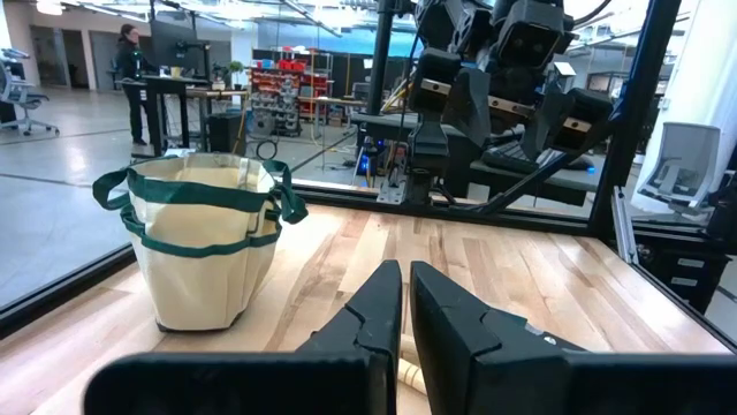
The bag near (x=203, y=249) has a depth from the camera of 0.3m.
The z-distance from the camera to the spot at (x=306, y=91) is 4.4m.
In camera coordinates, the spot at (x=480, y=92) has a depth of 0.3m.
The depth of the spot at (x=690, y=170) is 2.8m.
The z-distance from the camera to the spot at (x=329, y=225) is 0.7m.
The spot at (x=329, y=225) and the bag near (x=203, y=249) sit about 0.4m from each other.
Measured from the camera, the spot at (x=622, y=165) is 0.7m away.
